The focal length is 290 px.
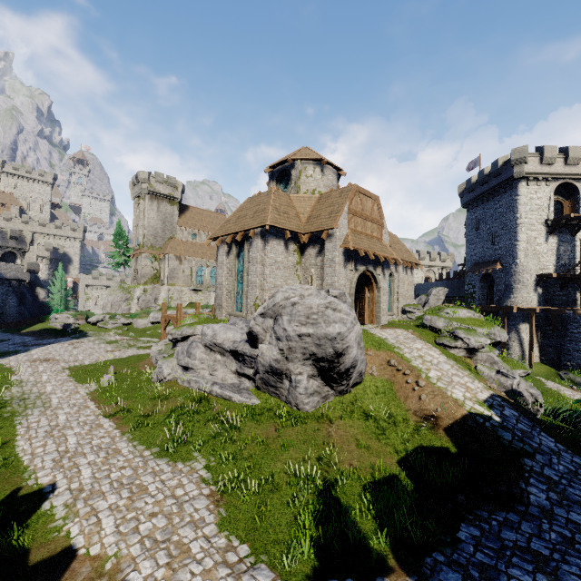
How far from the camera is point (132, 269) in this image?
5469 cm

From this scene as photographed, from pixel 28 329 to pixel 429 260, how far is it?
7013cm

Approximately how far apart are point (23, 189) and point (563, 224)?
363 feet

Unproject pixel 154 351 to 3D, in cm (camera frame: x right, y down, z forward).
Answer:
(-1108, 500, 2372)

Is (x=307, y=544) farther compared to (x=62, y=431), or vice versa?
(x=62, y=431)

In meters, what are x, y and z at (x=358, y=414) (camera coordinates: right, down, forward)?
(2.92, 5.35, 12.55)

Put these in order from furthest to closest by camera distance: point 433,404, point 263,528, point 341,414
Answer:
point 341,414
point 433,404
point 263,528

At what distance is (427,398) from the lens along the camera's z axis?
11.9 m

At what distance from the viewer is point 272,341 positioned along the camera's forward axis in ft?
41.8

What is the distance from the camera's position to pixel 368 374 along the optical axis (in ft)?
45.7

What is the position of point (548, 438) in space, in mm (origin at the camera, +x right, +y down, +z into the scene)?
(9036, 5161, 10164)

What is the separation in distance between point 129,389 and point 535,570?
59.7ft

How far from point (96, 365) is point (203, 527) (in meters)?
20.0

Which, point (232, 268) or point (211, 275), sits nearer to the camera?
point (232, 268)

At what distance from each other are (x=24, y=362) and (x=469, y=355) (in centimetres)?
3163

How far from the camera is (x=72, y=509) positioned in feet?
25.3

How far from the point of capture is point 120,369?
21672mm

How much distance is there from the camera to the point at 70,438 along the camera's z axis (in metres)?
11.4

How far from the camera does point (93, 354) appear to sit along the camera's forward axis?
1041 inches

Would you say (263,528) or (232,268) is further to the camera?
(232,268)

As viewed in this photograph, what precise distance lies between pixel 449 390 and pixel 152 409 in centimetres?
1343

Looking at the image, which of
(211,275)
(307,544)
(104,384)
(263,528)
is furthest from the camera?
(211,275)

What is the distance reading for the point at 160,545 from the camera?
6688mm
